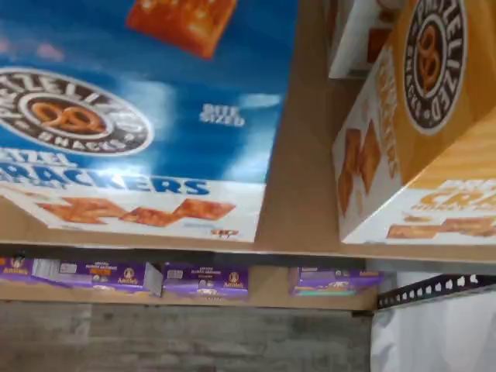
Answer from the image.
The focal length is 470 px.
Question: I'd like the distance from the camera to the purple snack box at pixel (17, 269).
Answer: roughly 76.2 centimeters

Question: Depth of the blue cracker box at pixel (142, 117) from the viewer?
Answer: roughly 15.0 centimeters

